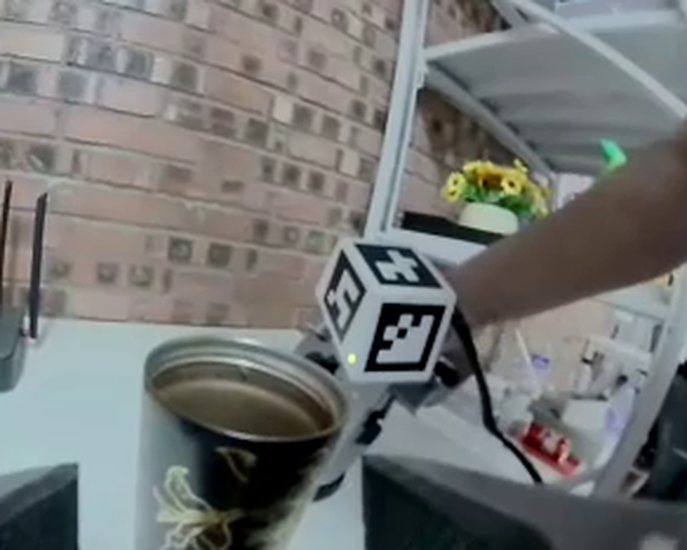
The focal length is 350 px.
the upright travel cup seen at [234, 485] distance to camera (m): 0.101
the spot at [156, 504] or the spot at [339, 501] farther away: spot at [339, 501]
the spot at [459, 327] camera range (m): 0.301
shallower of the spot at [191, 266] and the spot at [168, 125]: spot at [168, 125]
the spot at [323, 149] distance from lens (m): 0.749
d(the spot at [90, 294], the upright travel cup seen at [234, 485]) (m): 0.556
